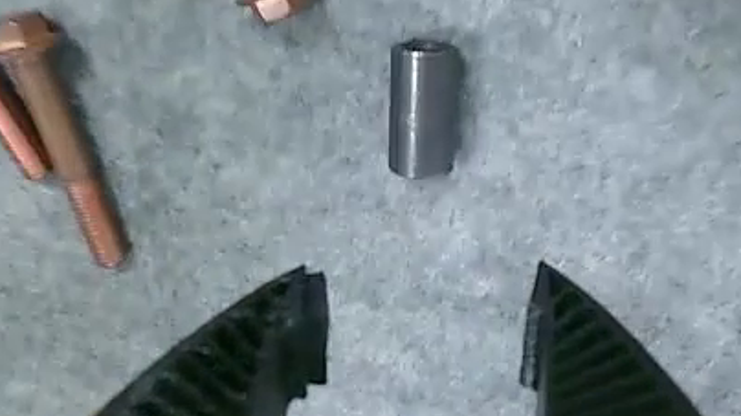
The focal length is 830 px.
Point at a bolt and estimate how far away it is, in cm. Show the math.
Pixel: (24, 39)
Edge pixels: (14, 17), (88, 246)
Size in pixels = √((88 - 14)² + (246 - 17)²) = 241 px
Actual size ≈ 6.6 cm
Depth = focal length × actual size / size in pixels = 830 × 6.6 / 241 = 22.7 cm
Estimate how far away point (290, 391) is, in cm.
12.0
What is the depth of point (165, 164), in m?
0.236
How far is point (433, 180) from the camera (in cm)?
23.5
